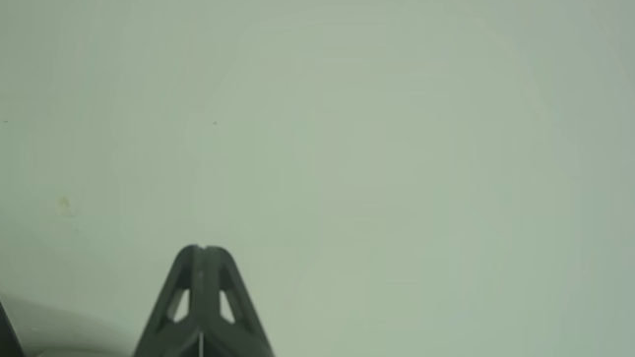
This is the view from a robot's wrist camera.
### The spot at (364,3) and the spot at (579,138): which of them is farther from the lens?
the spot at (579,138)

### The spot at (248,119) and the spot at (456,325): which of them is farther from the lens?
the spot at (456,325)

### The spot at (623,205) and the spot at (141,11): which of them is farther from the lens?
the spot at (623,205)

